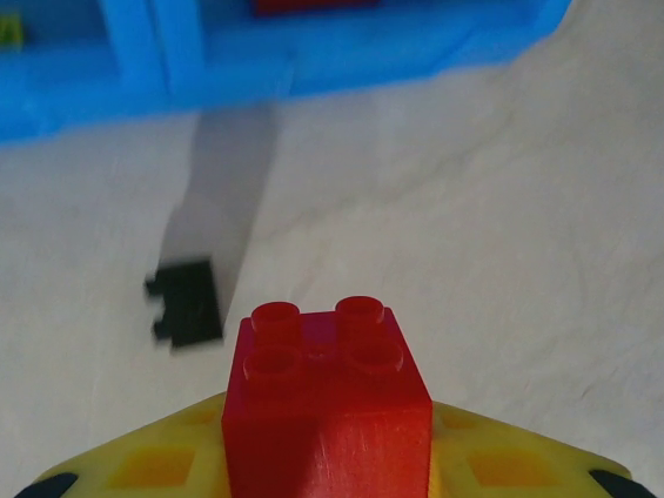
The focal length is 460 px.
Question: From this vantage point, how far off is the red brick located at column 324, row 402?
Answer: 7.0 centimeters

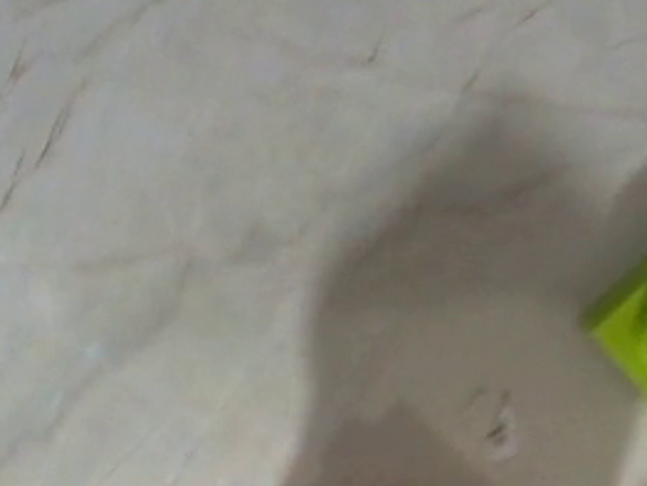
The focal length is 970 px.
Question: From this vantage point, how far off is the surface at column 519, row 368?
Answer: 14.8 centimeters

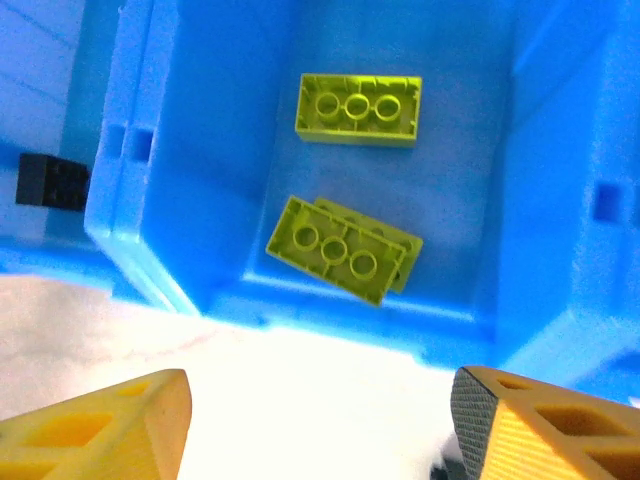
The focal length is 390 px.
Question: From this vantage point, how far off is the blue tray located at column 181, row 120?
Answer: 14.3 centimeters

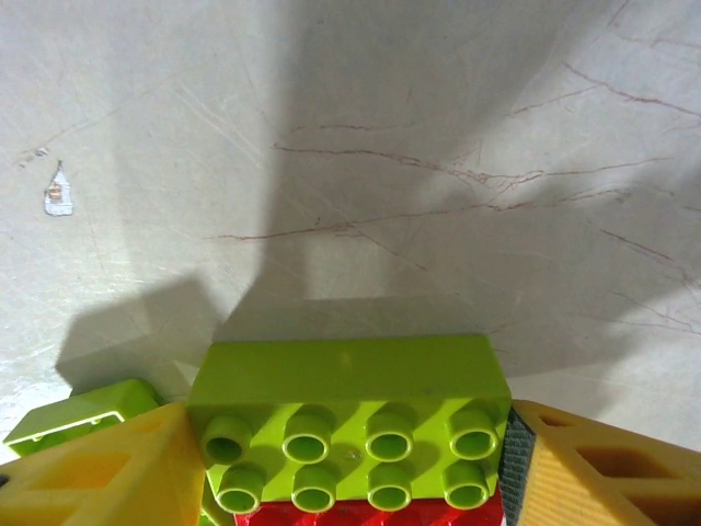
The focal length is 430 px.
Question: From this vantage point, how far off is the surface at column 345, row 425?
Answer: 8.6 centimeters

